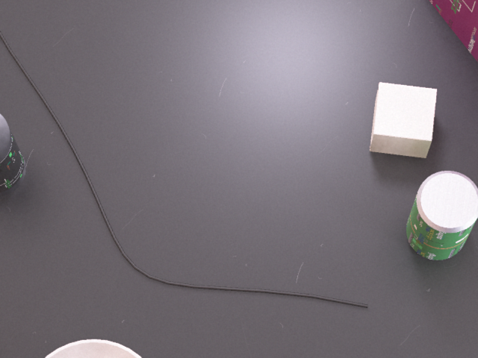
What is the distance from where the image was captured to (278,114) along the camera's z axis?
1.721 metres

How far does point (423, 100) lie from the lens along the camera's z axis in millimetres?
1659

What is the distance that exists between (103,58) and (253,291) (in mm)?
321

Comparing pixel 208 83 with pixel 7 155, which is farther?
pixel 208 83

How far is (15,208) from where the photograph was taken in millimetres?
1692

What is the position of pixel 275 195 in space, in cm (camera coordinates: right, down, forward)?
(4.0, 1.9, 169.3)

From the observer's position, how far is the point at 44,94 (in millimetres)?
1731

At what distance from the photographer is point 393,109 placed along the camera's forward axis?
5.435 ft

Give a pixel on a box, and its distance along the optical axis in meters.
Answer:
(403,120), 1.653 meters

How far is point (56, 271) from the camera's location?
1.671 meters

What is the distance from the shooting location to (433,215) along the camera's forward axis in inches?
61.32

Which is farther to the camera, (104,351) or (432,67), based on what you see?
(432,67)

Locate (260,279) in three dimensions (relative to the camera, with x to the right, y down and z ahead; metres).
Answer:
(0.023, 0.109, 1.665)

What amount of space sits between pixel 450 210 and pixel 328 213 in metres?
0.173

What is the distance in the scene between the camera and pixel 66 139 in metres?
1.712

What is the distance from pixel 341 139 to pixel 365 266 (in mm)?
147

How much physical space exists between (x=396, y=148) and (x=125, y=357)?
14.73 inches
